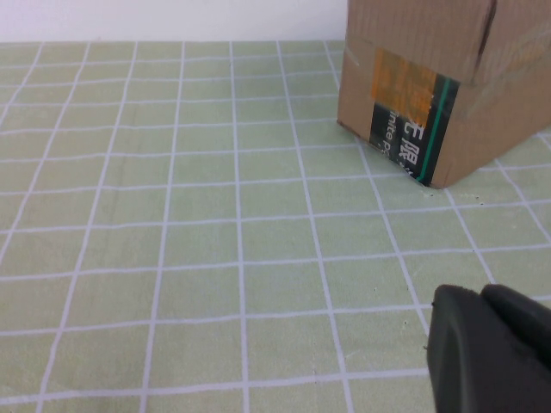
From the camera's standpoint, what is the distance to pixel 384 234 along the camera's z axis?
340 mm

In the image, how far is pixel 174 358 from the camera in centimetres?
27.2

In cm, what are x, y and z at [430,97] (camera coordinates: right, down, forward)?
(10.1, -7.7, 33.7)

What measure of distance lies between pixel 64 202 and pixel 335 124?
0.223 metres

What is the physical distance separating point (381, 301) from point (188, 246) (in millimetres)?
125

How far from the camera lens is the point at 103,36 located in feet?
1.833

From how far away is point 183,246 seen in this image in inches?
13.16

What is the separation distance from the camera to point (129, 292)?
306 millimetres

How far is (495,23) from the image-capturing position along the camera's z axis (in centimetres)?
28.5

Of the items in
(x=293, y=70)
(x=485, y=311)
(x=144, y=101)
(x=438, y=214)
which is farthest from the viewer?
(x=293, y=70)

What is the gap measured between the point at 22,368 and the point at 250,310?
12.0 cm

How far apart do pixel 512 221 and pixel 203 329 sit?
21.3 centimetres

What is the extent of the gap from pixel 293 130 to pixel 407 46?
0.422 ft

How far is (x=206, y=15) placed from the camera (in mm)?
544

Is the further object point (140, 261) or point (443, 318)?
point (140, 261)

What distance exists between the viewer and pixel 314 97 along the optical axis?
18.70 inches

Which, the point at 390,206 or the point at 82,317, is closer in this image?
the point at 82,317

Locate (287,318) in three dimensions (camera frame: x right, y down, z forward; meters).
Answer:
(0.008, 0.056, 0.290)

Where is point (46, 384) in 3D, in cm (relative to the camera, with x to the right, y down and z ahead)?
(-11.3, 8.3, 26.2)

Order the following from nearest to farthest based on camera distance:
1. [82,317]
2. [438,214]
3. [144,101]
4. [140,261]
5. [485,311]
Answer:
[485,311], [82,317], [140,261], [438,214], [144,101]

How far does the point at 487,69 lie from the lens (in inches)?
12.09

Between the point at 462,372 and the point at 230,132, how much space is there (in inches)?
14.75

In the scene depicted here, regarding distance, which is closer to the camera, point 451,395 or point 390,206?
point 451,395
